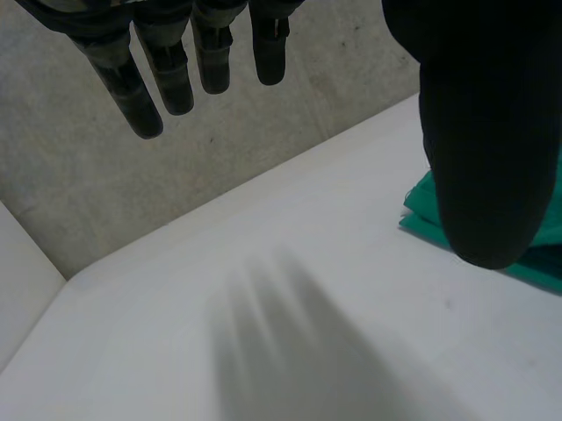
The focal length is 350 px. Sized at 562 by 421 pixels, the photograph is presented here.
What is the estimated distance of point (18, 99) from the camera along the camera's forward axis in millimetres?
547

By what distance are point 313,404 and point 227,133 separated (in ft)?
1.776

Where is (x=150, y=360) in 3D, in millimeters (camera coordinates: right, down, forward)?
(-106, 118, 276)

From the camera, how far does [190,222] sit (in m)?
0.593

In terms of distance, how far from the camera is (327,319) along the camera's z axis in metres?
0.229

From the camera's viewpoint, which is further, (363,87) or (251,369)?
(363,87)

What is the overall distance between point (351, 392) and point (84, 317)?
0.367 m

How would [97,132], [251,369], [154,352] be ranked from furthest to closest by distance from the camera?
[97,132], [154,352], [251,369]

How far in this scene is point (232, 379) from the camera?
219 millimetres

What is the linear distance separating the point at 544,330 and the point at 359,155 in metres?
0.378

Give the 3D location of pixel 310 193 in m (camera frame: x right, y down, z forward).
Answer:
(0.038, -0.026, 0.455)

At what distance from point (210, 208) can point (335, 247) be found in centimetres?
35.9

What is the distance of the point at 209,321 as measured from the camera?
289 mm

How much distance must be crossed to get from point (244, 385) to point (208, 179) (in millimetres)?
493

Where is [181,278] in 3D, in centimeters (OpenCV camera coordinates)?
(-11.4, 7.4, 39.1)

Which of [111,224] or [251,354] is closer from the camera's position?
[251,354]

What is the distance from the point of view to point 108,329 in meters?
0.357

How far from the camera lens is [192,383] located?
0.231 m

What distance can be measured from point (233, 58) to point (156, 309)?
46.0 cm

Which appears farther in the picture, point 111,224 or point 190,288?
point 111,224

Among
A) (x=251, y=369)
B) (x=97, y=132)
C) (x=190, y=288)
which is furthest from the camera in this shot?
(x=97, y=132)

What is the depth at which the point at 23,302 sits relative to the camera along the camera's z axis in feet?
1.570

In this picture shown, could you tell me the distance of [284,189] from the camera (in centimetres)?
51.9
